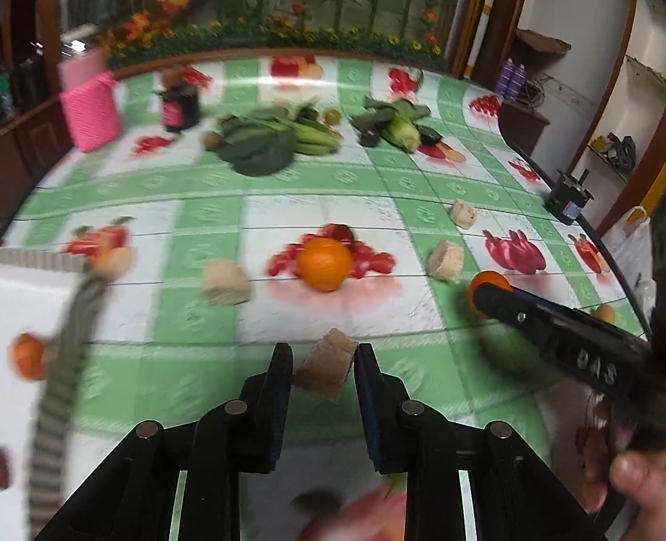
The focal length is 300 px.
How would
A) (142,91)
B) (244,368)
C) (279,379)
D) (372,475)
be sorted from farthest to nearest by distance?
(142,91)
(244,368)
(372,475)
(279,379)

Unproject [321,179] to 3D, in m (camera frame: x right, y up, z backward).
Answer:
(-0.011, 0.089, -0.281)

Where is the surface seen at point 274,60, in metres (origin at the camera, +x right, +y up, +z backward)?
(-0.094, 0.359, -0.402)

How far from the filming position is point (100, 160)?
0.276 m

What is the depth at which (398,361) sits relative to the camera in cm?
17.2

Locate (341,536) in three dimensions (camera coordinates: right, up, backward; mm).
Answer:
(6, -128, -100)

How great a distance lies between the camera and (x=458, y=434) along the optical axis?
0.229 ft

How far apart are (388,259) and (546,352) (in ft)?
0.464

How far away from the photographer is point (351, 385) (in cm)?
15.8

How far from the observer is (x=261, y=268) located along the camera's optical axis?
0.201m

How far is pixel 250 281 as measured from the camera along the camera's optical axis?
0.194 m

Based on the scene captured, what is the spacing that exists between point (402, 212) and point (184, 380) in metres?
0.226

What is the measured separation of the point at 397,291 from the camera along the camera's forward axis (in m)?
0.206

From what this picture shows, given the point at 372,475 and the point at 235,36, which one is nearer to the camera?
the point at 372,475

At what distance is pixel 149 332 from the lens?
0.512 ft

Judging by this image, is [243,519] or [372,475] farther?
[372,475]

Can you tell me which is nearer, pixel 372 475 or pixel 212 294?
pixel 372 475

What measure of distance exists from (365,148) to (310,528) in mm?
370

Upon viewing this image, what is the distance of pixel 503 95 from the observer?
43.35 inches

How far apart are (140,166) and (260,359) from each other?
26.9 cm

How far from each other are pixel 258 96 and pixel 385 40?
3.272 ft

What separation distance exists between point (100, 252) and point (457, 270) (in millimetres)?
282

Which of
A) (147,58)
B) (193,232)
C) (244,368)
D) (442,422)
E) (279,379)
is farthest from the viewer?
(147,58)
